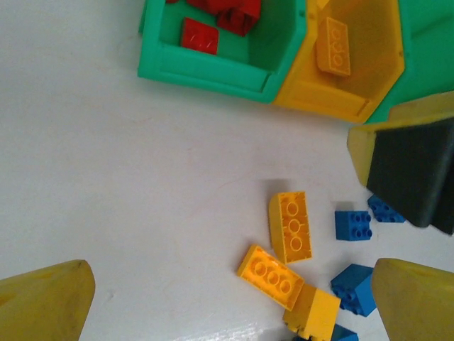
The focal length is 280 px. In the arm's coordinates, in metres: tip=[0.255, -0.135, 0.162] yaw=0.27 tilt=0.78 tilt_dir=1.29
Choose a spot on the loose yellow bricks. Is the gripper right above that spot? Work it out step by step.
Loose yellow bricks: at (291, 226)
Going straight down, the gripper lands at: (148, 246)
Gap right in the picture: about 0.128 m
Gap up in the picture: about 0.014 m
Picture right, in the arm's axes = (cos(yaw), sin(yaw)) = (cos(0.27), sin(0.27)) = (0.964, 0.267)
Picture up, in the arm's axes = (-sin(yaw), cos(yaw)) = (-0.267, 0.964)
Move = gap right * picture right + gap up * picture up = 0.128 * (0.964, 0.267) + 0.014 * (-0.267, 0.964) = (0.120, 0.048) m
New position = tip + move = (0.255, -0.135) + (0.120, 0.048) = (0.375, -0.087) m
Length of the move = sqrt(0.120^2 + 0.048^2) = 0.129 m
Lined up (within 0.02 m)? 0.129 >= 0.02, so no
